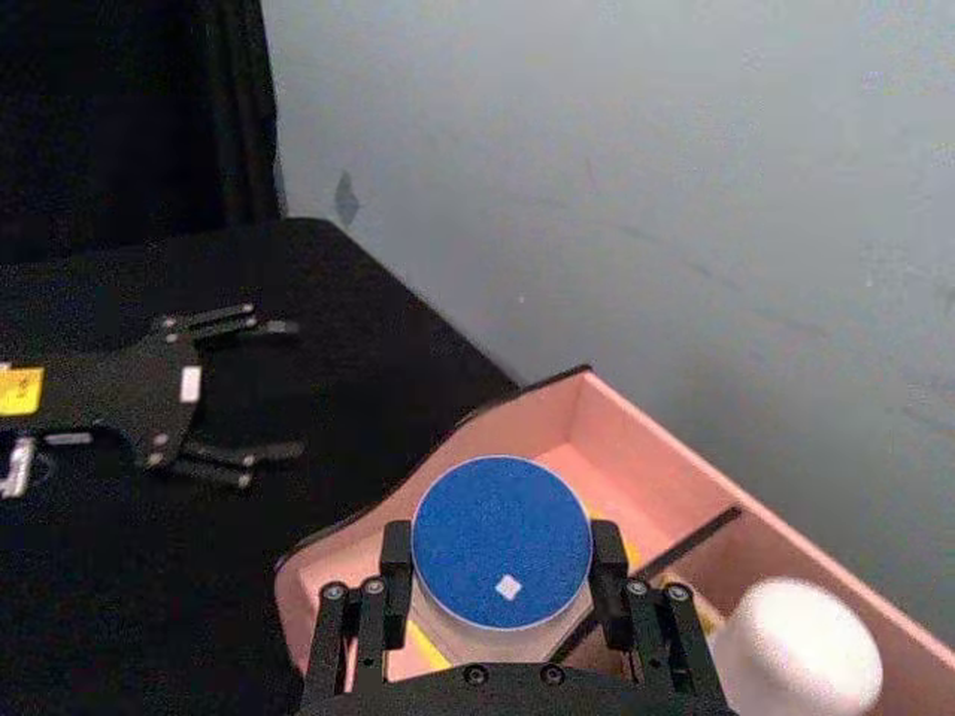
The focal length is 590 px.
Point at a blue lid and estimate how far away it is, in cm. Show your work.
Position in the image: (502, 545)
Edge pixels: (412, 542), (591, 542)
Apparent size = 591 - 412 = 179 px
True size: about 4.6 cm
Depth = focal length * true size / apparent size = 590 * 4.6 / 179 = 15.2 cm
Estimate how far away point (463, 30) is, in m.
0.461
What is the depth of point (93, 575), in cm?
35.4
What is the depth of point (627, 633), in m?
0.135
